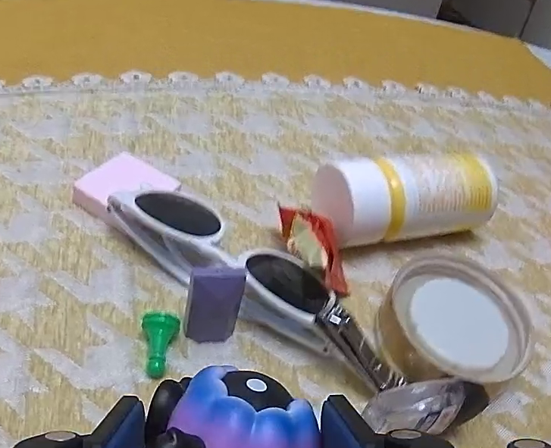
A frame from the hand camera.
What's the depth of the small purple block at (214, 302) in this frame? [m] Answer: 0.229m
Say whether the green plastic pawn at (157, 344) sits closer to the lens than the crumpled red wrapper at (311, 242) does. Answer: Yes
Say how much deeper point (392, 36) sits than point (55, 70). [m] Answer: 0.172m
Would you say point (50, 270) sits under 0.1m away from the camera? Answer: No
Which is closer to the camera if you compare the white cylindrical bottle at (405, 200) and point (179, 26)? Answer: The white cylindrical bottle at (405, 200)
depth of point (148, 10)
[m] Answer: 0.484m
